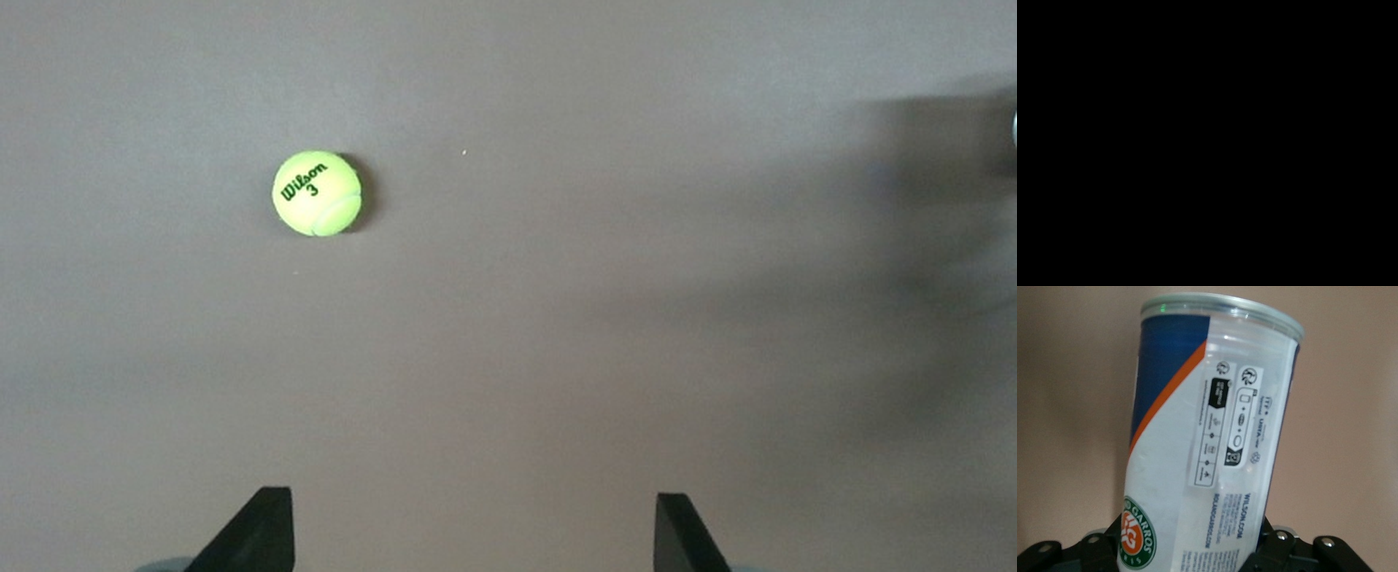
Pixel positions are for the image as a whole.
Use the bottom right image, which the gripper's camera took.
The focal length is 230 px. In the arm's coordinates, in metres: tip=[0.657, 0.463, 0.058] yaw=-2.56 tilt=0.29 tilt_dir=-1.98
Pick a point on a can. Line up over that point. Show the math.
Can: at (1213, 435)
Spot straight below the gripper: (1193, 513)
Offset right in the picture ≈ -0.005 m, after correcting for the viewing angle (in raw pixels, the point is right of the landing spot)
Offset up in the picture ≈ 0.055 m
Picture right, in the arm's axes = (cos(yaw), sin(yaw)) = (cos(-2.56), sin(-2.56)) = (-0.836, -0.549)
Picture up, in the arm's axes = (-sin(yaw), cos(yaw)) = (0.549, -0.836)
Move = offset right × picture right + offset up × picture up = -0.005 × (-0.836, -0.549) + 0.055 × (0.549, -0.836) = (0.034, -0.043) m
New position = tip + move = (0.657, 0.463) + (0.034, -0.043) = (0.691, 0.420) m
Length of the move = √(0.034² + (-0.043)²) = 0.055 m
Lined up to begin with (within 0.02 m)? 0.055 ≥ 0.02, so no
